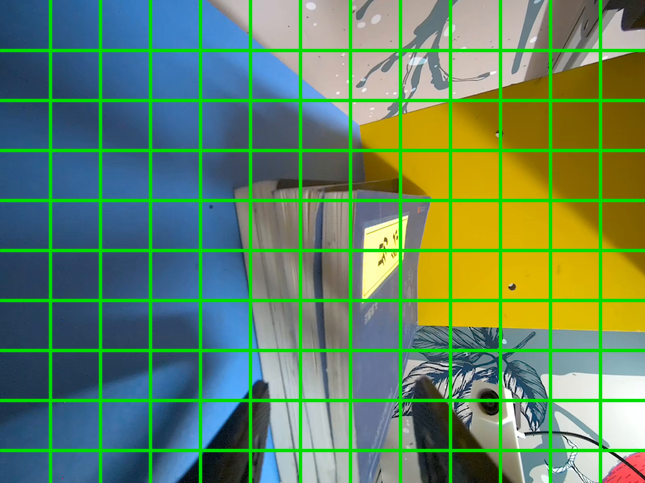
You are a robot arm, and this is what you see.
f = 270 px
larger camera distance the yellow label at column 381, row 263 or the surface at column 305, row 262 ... the yellow label at column 381, row 263
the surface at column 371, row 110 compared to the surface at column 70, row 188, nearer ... the surface at column 70, row 188
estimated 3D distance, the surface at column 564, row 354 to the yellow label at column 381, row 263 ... 24 inches
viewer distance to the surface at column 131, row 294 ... 3 inches
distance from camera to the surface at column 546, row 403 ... 20 inches
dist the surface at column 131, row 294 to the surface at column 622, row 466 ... 31 inches
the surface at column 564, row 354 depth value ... 20 inches
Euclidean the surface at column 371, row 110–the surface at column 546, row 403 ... 26 inches
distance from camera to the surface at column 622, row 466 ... 18 inches
